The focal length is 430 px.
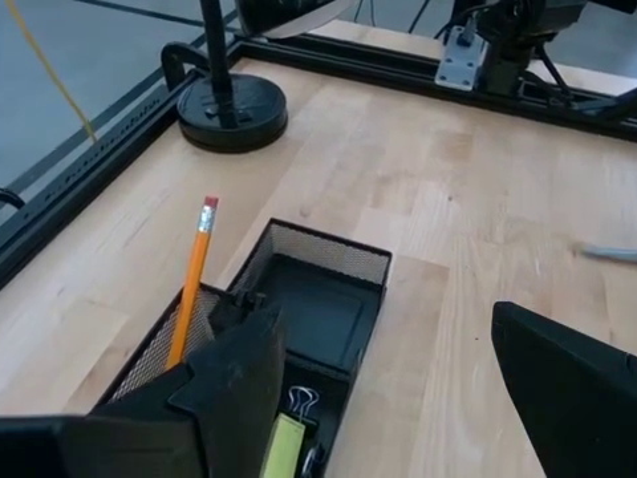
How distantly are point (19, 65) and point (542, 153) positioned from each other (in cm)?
253.2

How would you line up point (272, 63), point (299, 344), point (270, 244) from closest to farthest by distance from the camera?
point (299, 344)
point (270, 244)
point (272, 63)

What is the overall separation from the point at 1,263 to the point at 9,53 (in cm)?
249.5

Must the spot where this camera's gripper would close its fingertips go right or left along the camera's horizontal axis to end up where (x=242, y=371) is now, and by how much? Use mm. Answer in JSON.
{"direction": "left", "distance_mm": 31}

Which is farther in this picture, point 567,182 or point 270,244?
point 567,182

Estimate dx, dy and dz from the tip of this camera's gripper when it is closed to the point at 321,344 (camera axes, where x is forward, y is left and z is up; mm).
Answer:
(216, 15, -60)

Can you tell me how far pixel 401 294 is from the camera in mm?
359

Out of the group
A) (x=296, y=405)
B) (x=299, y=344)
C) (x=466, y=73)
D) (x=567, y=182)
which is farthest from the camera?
(x=466, y=73)

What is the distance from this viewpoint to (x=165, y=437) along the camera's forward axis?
5.2cm

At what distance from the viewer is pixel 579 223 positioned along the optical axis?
16.24 inches

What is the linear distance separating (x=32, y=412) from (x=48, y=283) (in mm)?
108

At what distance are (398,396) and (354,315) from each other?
0.233ft

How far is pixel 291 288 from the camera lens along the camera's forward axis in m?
0.357

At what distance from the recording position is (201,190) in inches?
17.30

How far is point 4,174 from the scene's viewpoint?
5.503ft

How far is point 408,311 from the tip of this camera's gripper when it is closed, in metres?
0.249

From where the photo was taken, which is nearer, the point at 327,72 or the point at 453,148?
the point at 453,148

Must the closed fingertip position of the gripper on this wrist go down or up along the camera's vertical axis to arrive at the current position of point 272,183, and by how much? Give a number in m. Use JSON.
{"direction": "up", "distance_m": 0.077}

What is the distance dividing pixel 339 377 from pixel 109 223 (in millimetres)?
266

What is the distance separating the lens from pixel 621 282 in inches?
14.42

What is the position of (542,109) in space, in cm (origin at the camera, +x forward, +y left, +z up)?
(51.7, -27.9, 16.2)

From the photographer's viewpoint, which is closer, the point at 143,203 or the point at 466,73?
the point at 143,203

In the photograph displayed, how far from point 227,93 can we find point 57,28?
2.551 meters

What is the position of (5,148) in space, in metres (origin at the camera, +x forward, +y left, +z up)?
(1.782, 1.238, 0.361)

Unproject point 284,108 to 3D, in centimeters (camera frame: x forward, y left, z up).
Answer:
(49.4, 3.8, 14.9)

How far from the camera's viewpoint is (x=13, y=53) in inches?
89.14

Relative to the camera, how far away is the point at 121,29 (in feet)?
8.066
